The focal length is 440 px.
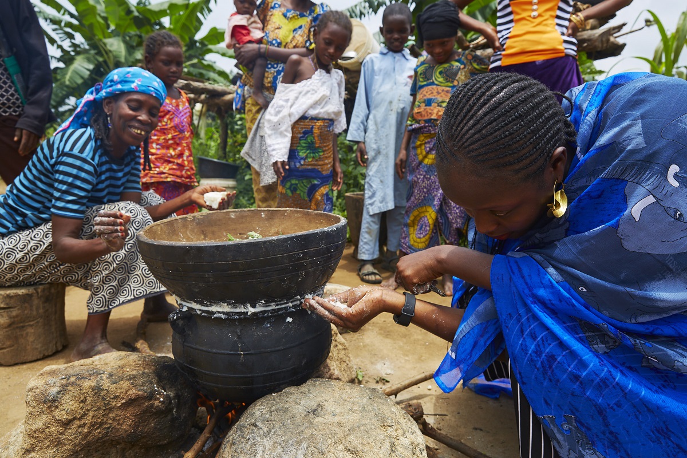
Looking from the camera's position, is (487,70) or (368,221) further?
(368,221)

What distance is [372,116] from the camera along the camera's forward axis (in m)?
4.30

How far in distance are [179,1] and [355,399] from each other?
10232mm

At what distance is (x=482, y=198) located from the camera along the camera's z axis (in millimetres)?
1259

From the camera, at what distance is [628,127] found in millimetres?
1229

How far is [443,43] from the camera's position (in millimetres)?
3537

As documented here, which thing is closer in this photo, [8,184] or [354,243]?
[8,184]

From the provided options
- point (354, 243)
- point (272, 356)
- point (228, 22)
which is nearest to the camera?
point (272, 356)

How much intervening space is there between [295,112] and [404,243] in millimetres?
1533

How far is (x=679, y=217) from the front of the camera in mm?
1164

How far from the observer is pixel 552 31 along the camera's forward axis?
2.85m

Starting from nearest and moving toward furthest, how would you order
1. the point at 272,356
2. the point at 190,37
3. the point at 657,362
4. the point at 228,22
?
the point at 657,362 → the point at 272,356 → the point at 228,22 → the point at 190,37

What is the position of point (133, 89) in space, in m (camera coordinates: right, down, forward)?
(-1.15, -0.76, 2.38)

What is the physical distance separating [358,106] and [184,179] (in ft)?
5.92

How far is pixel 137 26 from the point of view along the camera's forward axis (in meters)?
10.1

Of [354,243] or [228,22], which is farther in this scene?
[354,243]

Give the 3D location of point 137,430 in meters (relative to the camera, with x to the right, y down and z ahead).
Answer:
(-0.76, 0.75, 1.62)

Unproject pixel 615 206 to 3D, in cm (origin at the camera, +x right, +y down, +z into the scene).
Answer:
(77, -6, 123)

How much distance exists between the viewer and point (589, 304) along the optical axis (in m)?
1.29

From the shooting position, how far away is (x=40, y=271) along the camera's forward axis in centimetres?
246

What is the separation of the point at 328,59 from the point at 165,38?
4.66ft

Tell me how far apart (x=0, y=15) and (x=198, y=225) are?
2.52 m

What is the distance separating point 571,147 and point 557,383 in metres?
0.71
